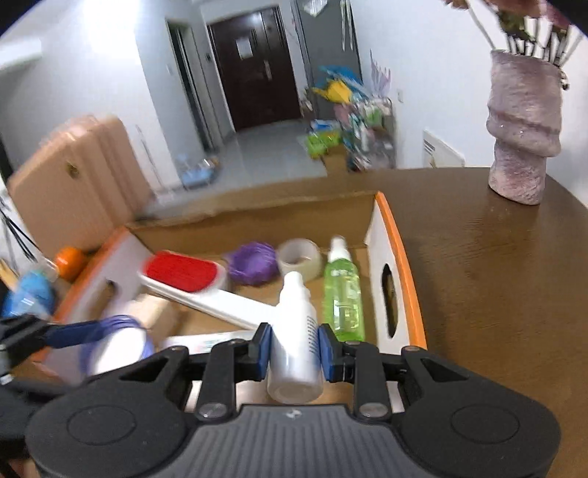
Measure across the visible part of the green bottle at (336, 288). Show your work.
True size ≈ 3.3 cm
Endpoints: (323, 290), (360, 287)
Size in the image = √((360 − 323)² + (290 − 287)²) = 37 px
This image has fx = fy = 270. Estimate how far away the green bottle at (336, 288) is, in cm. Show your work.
Depth = focal length × true size / size in the image = 270 × 3.3 / 37 = 24.1 cm
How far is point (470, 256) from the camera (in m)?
0.268
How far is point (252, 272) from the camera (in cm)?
27.8
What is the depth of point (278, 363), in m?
0.123
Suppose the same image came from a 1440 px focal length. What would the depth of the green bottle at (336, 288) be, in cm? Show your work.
Depth = focal length × true size / size in the image = 1440 × 3.3 / 37 = 128.4 cm
